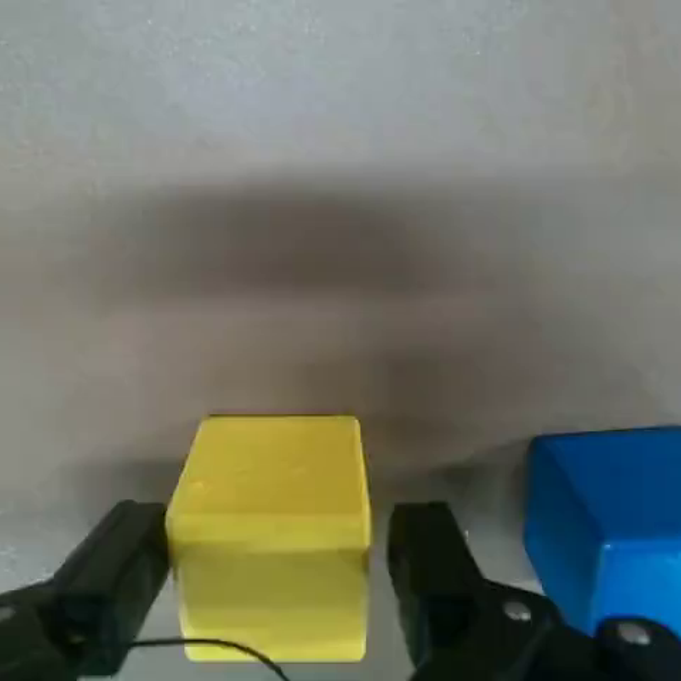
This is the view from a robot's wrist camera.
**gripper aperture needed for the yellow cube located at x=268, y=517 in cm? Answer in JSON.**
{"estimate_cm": 4.7}

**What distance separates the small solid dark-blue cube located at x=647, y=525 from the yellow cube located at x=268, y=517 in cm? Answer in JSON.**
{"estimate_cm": 9.3}

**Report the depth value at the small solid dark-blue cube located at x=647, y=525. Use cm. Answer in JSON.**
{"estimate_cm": 13.4}

